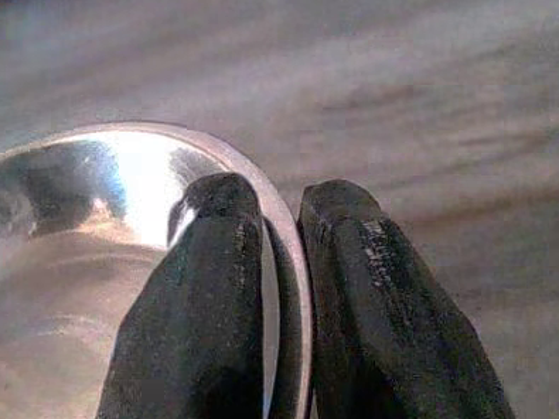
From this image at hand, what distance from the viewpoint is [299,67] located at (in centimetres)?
23.7

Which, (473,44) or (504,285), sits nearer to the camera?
(504,285)

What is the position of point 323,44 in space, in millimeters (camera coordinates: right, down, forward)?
(19, -71, 247)

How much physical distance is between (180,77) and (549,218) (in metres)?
0.166

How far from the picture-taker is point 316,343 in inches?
3.07

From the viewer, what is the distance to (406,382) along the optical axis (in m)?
0.062

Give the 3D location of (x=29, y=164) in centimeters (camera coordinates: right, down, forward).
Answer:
(-7.5, -1.3, 16.5)

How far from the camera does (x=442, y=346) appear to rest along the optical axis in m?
0.066

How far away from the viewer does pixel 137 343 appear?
64 mm

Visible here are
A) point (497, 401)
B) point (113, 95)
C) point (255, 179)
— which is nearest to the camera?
point (497, 401)

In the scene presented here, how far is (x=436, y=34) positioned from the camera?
23.2 centimetres

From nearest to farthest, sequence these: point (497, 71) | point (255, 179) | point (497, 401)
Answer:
point (497, 401)
point (255, 179)
point (497, 71)

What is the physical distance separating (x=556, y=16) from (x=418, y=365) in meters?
0.203

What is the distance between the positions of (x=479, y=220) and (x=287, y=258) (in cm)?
8.2

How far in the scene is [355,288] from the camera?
0.071m

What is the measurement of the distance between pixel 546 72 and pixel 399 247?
0.148 metres

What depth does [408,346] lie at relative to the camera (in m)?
0.065

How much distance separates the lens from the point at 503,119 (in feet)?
0.602

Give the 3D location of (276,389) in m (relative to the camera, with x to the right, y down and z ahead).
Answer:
(-0.001, 0.023, 0.073)

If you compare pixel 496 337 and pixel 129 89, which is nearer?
pixel 496 337

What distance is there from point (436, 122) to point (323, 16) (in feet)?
0.345

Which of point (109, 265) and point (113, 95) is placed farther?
point (113, 95)
